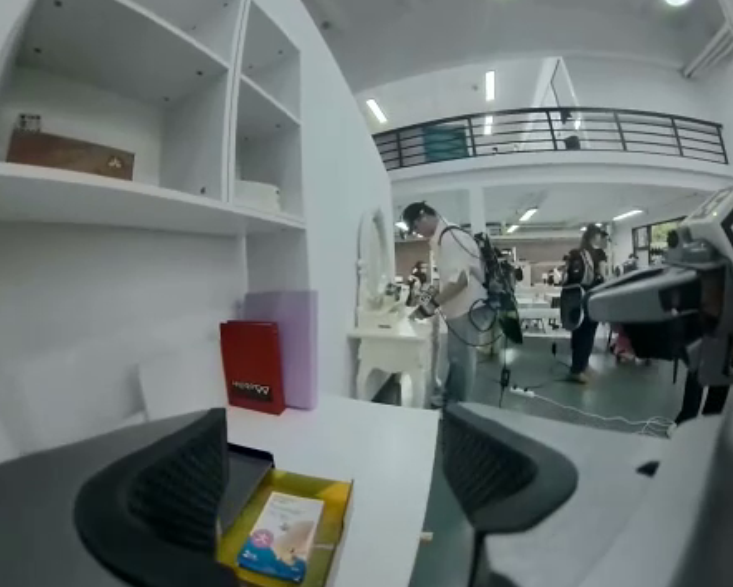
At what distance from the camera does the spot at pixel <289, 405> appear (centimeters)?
65.6
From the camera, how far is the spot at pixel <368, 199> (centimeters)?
197.8
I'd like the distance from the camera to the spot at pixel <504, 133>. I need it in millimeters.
3753
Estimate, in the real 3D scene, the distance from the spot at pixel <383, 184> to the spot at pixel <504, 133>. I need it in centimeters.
318.8
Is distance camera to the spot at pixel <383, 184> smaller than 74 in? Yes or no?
no
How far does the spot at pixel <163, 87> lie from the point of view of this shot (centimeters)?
34.1
